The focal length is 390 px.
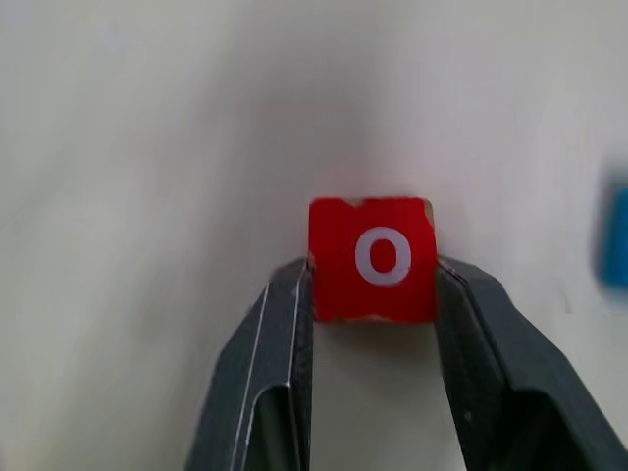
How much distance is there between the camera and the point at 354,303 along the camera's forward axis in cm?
9.3

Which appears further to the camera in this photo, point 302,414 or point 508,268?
point 508,268

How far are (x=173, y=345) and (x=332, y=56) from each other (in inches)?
3.86

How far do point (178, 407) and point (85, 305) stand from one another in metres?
0.039

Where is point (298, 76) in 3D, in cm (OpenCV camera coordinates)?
(-0.3, -4.9, 11.9)

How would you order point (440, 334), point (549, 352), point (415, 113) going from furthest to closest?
point (415, 113) → point (440, 334) → point (549, 352)

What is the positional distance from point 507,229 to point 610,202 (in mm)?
30

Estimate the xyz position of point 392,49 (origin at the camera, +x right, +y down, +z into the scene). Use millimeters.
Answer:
(26, -58, 120)

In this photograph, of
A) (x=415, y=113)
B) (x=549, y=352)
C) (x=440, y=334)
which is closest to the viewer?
(x=549, y=352)

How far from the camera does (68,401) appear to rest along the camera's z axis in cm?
10.4

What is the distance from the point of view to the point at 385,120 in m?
0.115

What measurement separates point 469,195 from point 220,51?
8.9cm

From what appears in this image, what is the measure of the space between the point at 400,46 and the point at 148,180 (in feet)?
0.287

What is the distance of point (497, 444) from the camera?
0.205 ft

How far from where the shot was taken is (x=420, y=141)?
0.113m

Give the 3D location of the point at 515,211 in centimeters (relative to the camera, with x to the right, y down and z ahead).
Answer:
(5.8, -0.7, 10.8)

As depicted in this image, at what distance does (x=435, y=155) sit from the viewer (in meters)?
0.112

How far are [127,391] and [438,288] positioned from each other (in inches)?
3.39

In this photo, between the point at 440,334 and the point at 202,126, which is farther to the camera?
the point at 202,126

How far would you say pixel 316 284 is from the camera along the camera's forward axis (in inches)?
3.75

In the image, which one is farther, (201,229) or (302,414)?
(201,229)

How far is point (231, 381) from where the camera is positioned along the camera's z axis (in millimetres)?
60

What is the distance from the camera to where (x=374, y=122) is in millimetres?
115
